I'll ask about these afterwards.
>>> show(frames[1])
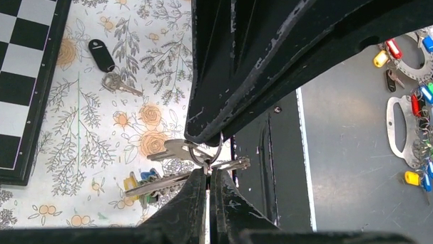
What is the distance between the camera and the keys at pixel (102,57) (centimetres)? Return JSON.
{"estimate_cm": 40.7}
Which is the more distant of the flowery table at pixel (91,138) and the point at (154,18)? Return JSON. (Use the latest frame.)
{"estimate": "point at (154,18)"}
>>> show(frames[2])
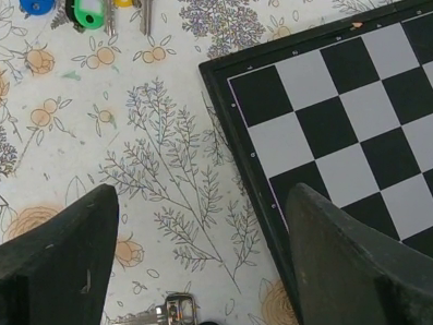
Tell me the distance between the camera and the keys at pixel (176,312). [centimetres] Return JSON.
{"estimate_cm": 30.5}
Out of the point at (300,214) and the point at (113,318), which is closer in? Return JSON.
{"estimate": "point at (300,214)"}
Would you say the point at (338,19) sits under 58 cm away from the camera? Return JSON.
{"estimate": true}
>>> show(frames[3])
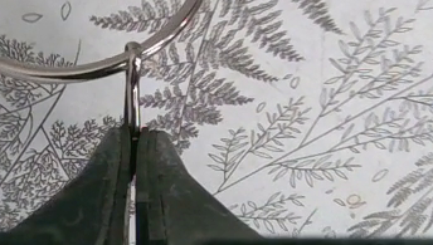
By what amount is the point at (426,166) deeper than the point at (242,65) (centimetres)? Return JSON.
{"estimate_cm": 4.8}
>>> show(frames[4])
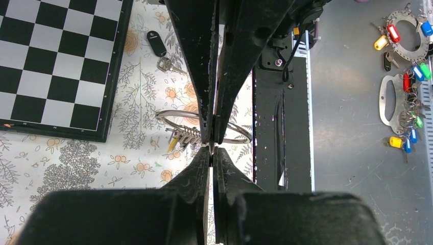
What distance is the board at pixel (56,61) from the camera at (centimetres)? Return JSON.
{"estimate_cm": 31.6}
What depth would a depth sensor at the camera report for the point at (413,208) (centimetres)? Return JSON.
{"estimate_cm": 50.0}
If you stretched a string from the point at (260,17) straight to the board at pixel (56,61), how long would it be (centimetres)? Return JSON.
{"estimate_cm": 34.7}
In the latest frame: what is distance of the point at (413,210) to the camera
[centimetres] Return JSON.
{"estimate_cm": 49.9}
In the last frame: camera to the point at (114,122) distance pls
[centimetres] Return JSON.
{"estimate_cm": 34.8}
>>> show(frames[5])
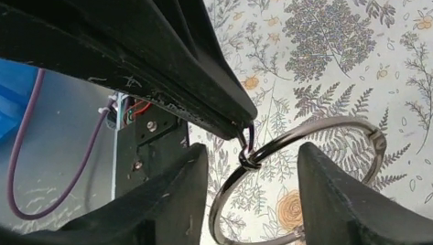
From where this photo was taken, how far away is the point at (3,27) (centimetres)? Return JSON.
{"estimate_cm": 10.9}
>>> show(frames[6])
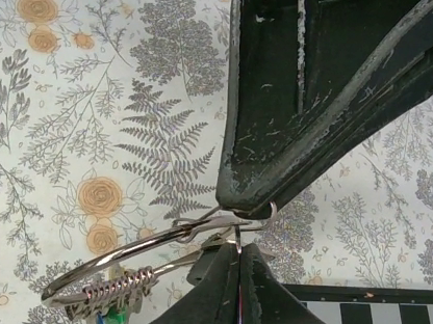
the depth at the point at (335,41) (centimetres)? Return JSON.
{"estimate_cm": 14.4}
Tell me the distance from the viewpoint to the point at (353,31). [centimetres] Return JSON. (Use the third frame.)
{"estimate_cm": 21.7}
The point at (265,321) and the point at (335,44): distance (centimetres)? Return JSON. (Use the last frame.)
{"estimate_cm": 9.6}
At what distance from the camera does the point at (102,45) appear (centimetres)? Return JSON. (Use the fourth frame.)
{"estimate_cm": 33.7}
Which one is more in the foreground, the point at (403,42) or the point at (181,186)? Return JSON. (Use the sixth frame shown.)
{"estimate": "point at (403,42)"}
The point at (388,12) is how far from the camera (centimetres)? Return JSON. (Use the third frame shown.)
{"estimate_cm": 21.5}
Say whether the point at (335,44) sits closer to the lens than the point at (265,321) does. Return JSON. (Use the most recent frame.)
{"estimate": false}
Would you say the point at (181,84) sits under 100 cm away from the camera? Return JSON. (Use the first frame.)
{"estimate": true}
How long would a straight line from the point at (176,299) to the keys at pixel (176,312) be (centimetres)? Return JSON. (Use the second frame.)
{"estimate_cm": 0.8}
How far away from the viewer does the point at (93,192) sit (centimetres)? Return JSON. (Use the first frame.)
{"estimate_cm": 35.5}
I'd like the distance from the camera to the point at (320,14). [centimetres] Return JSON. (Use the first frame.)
{"estimate_cm": 9.3}
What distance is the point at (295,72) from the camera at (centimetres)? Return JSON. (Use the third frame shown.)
{"estimate_cm": 22.1}
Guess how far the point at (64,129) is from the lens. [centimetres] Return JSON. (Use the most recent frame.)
{"estimate_cm": 43.5}
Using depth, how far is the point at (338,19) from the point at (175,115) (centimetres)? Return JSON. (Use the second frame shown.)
{"estimate_cm": 15.0}
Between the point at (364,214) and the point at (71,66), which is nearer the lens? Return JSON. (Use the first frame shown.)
{"estimate": "point at (71,66)"}
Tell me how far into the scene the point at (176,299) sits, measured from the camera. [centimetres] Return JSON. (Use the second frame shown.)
{"estimate_cm": 30.7}
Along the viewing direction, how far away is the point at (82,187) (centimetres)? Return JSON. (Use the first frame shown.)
{"estimate_cm": 35.2}
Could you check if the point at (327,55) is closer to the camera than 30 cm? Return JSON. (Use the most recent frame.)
{"estimate": true}
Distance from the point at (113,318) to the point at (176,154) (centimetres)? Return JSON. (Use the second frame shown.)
{"estimate_cm": 11.2}
